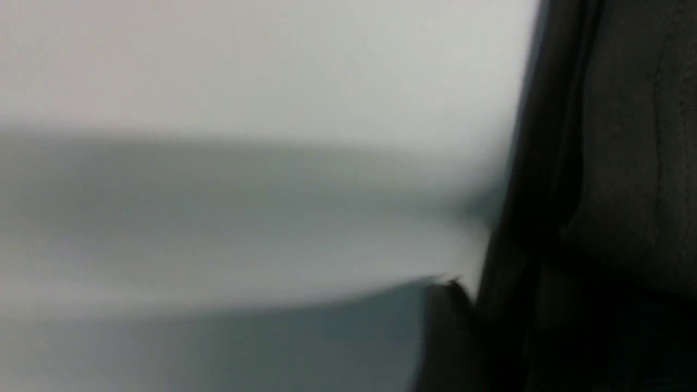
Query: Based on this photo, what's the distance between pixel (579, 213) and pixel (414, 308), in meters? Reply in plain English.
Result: The distance separating pixel (579, 213) and pixel (414, 308) is roughly 0.044 meters.
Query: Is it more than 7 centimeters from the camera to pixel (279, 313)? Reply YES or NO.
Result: YES.
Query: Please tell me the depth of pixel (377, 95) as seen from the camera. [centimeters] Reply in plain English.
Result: Pixel (377, 95) lies at roughly 10.7 centimeters from the camera.
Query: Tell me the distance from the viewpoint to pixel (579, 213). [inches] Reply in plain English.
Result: Measured from the camera, pixel (579, 213) is 4.4 inches away.
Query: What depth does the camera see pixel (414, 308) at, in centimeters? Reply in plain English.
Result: The camera sees pixel (414, 308) at a depth of 11.8 centimeters.
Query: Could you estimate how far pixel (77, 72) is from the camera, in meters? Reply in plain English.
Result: The depth of pixel (77, 72) is 0.097 meters.
